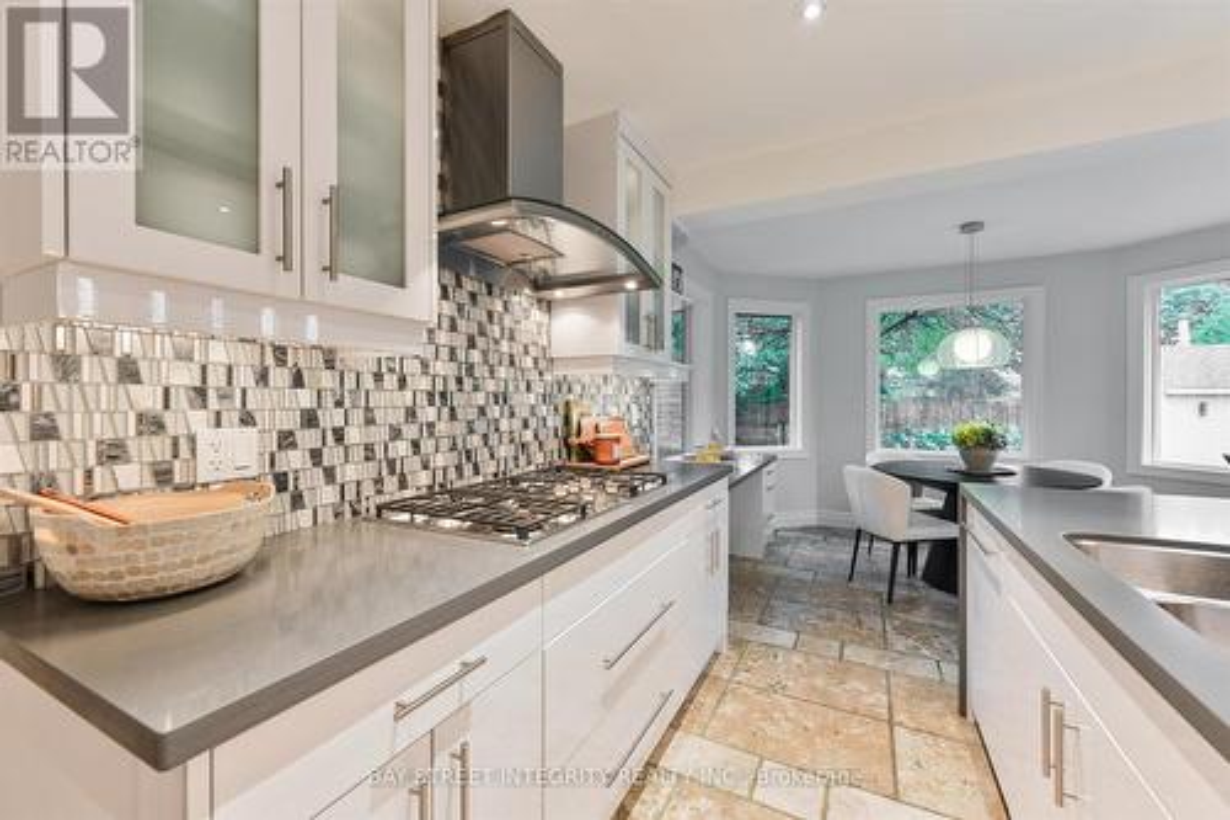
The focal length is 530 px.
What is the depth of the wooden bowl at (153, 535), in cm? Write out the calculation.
Edge pixels: (36, 557), (271, 527)
True span ≈ 33.3 cm
Span in pixels = sqrt((271 - 36)^2 + (557 - 527)^2) = 237 px
Depth = focal length * true span / span in pixels = 530 * 33.3 / 237 = 74.5 cm
